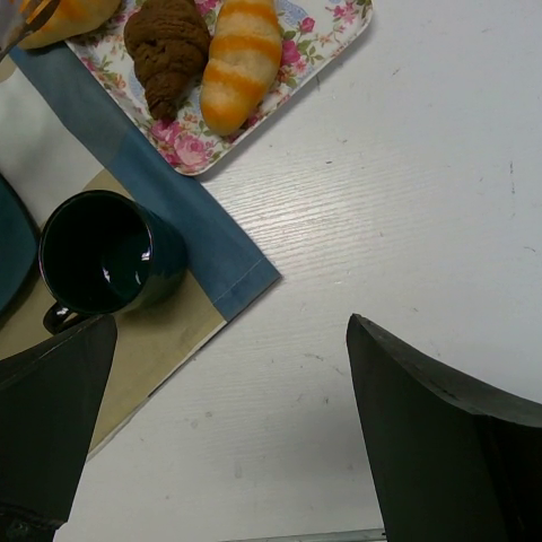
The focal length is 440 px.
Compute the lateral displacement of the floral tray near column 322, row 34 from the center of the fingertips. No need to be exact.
3 inches to the right

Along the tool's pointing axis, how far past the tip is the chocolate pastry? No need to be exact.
approximately 11 inches

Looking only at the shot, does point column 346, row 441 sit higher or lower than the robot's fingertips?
lower

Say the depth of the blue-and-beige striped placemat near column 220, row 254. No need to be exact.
approximately 15 inches

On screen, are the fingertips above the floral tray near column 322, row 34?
no

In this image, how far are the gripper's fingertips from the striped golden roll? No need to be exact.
approximately 11 inches

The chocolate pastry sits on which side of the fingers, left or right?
left

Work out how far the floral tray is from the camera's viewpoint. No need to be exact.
approximately 15 inches

